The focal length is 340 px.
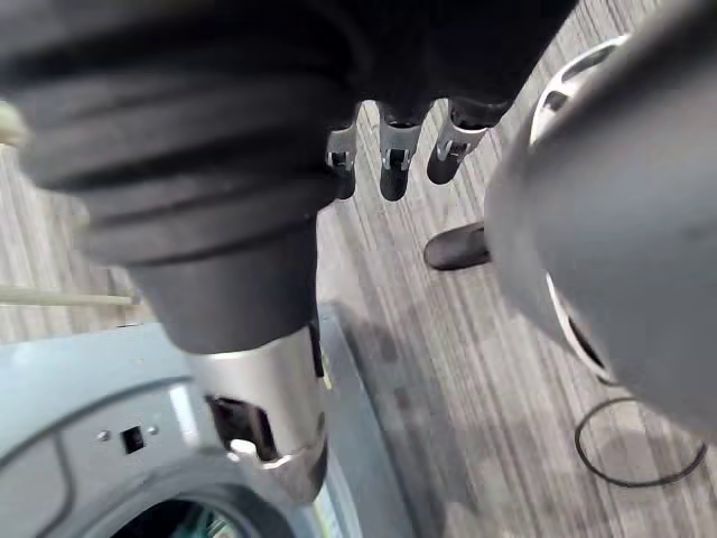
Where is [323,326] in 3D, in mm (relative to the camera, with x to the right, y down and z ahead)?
(-38, 70, 516)

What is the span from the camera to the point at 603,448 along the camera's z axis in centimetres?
52.0

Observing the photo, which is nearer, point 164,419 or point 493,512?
point 164,419

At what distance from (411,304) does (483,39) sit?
1.829 ft

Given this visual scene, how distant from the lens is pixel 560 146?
0.106 meters

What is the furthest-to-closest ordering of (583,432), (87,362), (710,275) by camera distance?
(583,432) > (87,362) > (710,275)

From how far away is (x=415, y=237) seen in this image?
0.602 meters

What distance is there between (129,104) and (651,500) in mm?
756

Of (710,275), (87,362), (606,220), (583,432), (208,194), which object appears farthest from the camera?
(583,432)

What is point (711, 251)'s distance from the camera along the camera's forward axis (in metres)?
0.069

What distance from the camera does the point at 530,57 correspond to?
0.073 meters

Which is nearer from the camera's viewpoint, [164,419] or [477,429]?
[164,419]

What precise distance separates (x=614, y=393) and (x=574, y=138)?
575mm

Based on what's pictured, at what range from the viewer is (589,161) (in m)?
0.094

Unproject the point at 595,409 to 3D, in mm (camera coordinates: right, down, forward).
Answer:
(381, 199, 522)

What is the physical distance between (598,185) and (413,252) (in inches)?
20.27

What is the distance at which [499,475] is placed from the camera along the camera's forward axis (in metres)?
0.571

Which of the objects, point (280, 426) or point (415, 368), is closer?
point (280, 426)

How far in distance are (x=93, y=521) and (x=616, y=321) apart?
0.917 ft

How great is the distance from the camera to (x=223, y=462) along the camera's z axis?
0.283m

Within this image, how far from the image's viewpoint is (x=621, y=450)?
0.512 m

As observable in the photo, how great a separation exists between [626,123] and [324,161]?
0.252ft

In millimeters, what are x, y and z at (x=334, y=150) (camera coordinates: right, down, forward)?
(-6, -56, 148)
